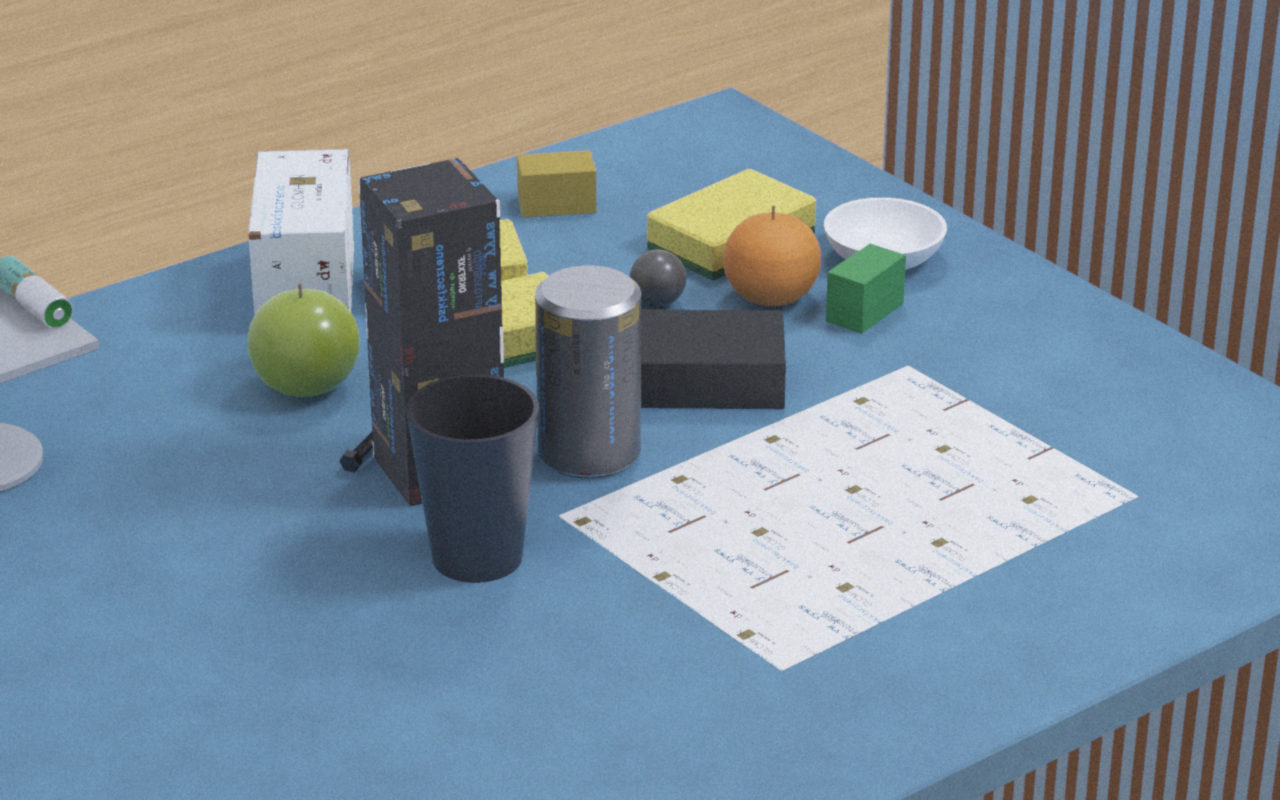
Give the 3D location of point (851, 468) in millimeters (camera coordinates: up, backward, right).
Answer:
(-44, -1912, 135)

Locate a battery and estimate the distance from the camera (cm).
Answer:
[34, 293], 185.9 cm

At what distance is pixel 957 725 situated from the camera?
1679 mm

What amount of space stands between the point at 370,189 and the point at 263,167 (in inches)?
12.59

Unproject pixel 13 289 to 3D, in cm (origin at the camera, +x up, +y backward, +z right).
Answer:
(6.9, -187.5, -39.1)

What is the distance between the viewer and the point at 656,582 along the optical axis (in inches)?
70.90

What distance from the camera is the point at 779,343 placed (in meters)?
1.980

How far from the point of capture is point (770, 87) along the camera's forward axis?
170.85 inches

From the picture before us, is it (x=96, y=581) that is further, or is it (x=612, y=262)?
(x=612, y=262)

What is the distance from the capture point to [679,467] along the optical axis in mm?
1913

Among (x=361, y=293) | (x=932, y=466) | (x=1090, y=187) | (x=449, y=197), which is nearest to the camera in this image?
(x=449, y=197)

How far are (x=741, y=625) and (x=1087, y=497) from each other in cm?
26.2

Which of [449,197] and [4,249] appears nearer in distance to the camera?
[449,197]

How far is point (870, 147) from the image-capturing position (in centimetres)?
416.9

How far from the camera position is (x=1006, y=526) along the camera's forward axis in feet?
6.083

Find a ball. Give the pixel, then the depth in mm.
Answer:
(659, 277), 2070 mm

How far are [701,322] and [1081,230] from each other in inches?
19.67

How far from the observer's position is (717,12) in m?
4.573

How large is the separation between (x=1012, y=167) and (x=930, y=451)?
0.562 m
